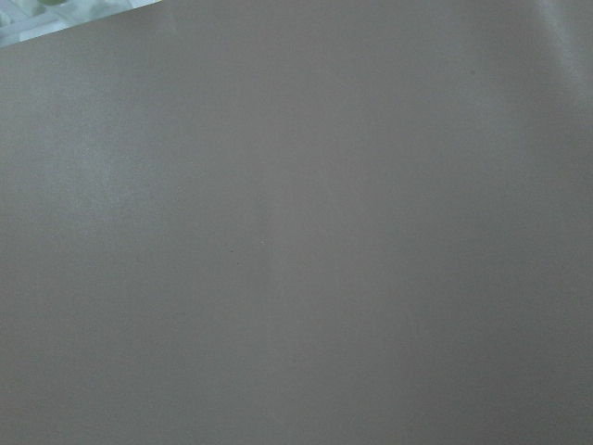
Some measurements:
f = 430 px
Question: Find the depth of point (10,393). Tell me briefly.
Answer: From the lens, point (10,393) is about 340 mm away.

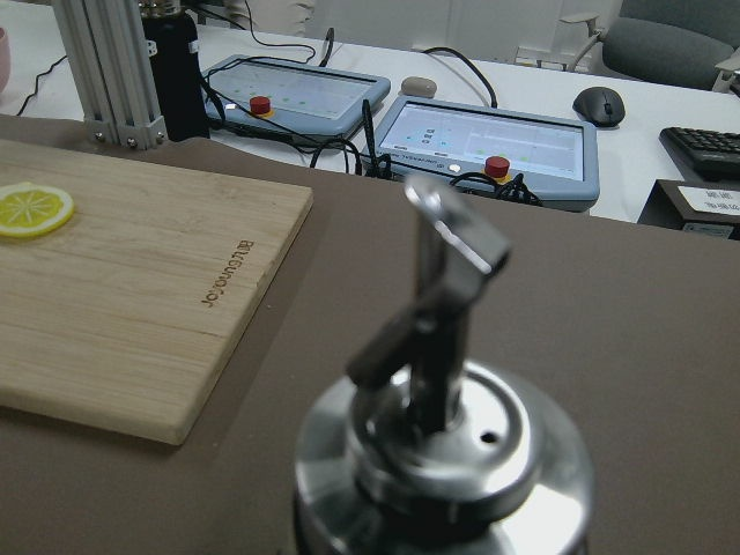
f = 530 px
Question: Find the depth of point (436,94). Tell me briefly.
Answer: From the lens, point (436,94) is about 923 mm away.

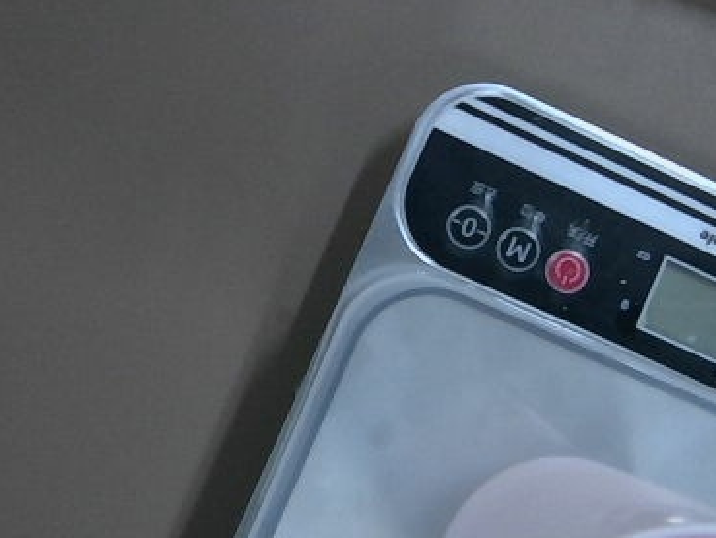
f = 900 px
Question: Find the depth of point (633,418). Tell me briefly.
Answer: From the lens, point (633,418) is about 224 mm away.

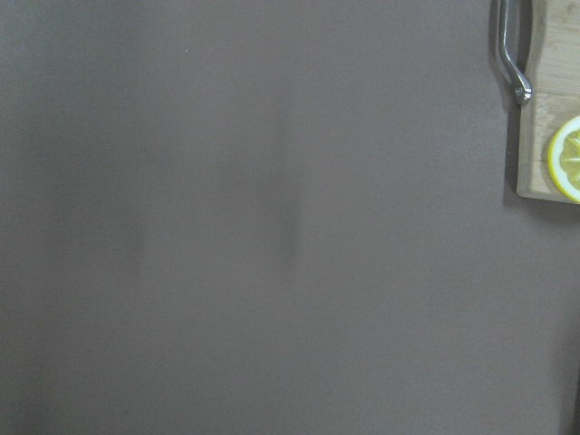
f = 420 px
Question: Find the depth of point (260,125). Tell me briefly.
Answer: From the lens, point (260,125) is about 275 mm away.

